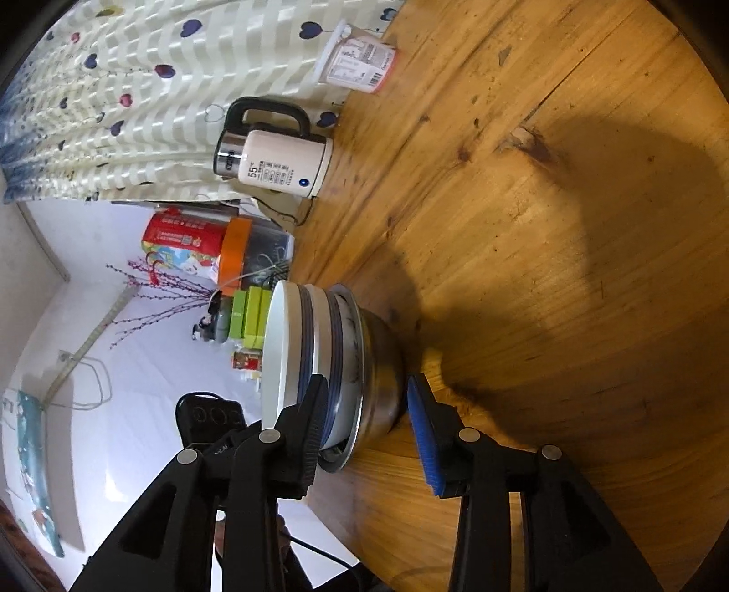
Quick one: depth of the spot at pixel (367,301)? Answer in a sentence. The distance between the lens and the spot at pixel (367,301) is 23.8 cm.
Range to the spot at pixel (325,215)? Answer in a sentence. The spot at pixel (325,215) sits 43.7 cm from the camera.
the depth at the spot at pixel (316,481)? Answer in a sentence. The spot at pixel (316,481) is at a depth of 30.2 cm.
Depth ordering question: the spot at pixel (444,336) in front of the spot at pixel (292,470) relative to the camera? nope
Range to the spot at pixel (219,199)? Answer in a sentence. The image puts the spot at pixel (219,199) at a depth of 65.1 cm.
